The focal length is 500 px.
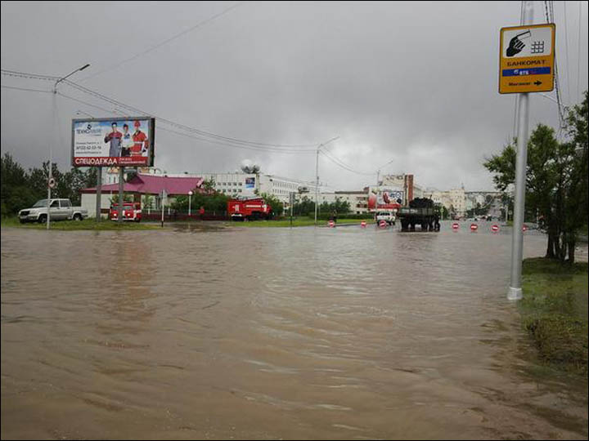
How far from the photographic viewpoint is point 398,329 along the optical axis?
21.2 feet

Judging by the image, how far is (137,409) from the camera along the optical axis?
129 inches

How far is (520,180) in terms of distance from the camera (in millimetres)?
8633

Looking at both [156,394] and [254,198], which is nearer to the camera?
[156,394]

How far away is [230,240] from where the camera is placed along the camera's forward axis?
73.7 feet

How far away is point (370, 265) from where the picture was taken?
46.5 ft

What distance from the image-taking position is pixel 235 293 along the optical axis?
871 centimetres

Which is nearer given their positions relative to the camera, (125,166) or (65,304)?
(65,304)

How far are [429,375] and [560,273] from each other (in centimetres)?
596

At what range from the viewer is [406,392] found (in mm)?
4164

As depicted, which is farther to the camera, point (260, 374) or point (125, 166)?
point (125, 166)

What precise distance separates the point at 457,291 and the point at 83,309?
7168mm

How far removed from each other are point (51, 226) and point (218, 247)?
46.0 feet

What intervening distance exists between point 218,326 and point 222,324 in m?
0.12

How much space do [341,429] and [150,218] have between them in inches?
1657

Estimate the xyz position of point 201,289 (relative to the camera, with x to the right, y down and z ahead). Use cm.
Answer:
(-164, 122, 889)

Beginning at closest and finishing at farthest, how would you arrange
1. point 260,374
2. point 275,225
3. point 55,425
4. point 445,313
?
point 55,425
point 260,374
point 445,313
point 275,225

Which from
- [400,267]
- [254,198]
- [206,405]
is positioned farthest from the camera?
[254,198]

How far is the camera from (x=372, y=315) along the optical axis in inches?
289

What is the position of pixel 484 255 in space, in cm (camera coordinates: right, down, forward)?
(717, 131, 1902)

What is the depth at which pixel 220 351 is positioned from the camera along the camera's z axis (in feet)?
16.8

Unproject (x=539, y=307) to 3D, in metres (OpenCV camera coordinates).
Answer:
(3.75, 1.33, 7.71)

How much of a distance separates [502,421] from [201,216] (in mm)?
52418
